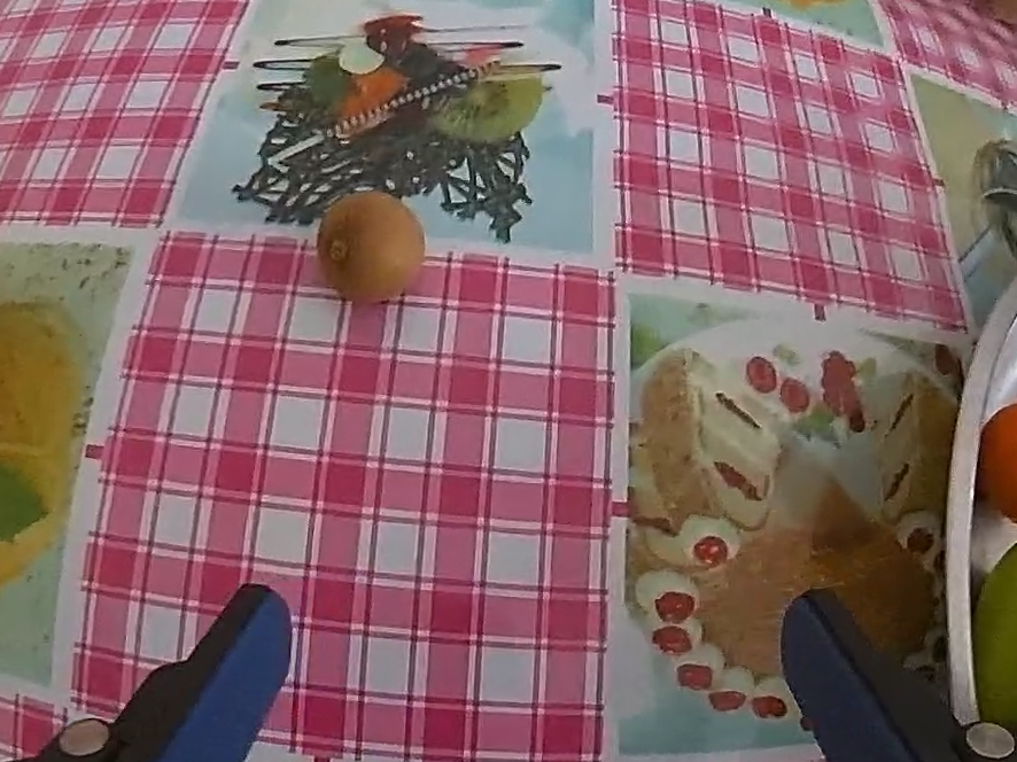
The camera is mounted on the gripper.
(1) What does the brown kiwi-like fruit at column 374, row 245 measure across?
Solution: 0.024 metres
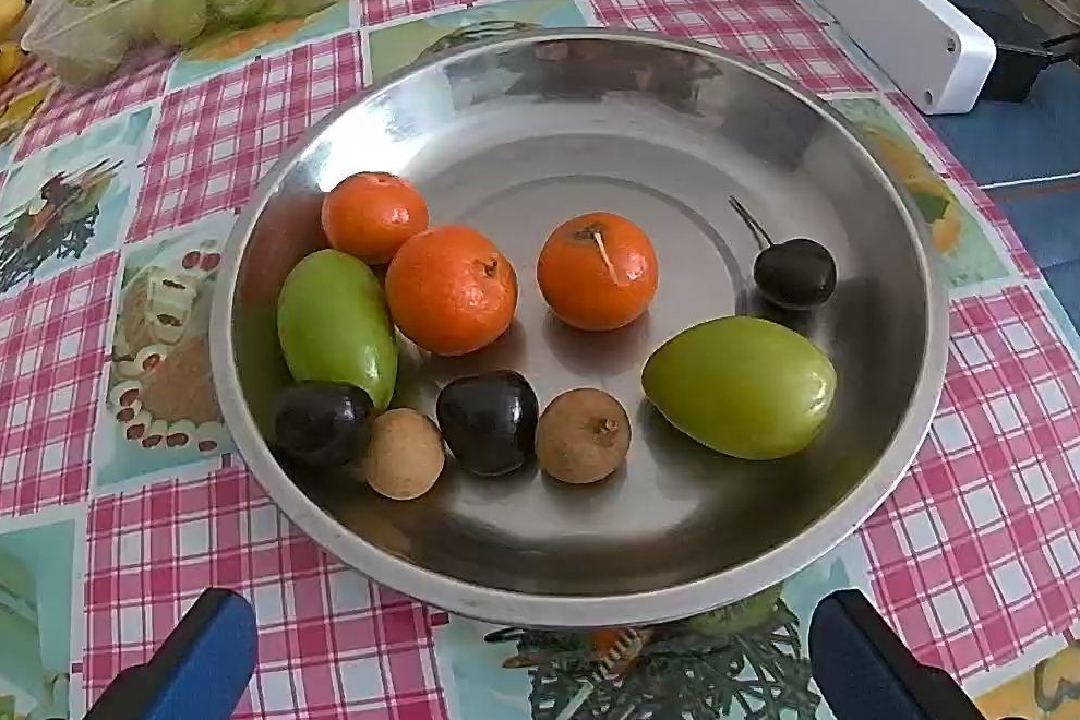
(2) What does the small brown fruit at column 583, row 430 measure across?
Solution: 0.025 metres
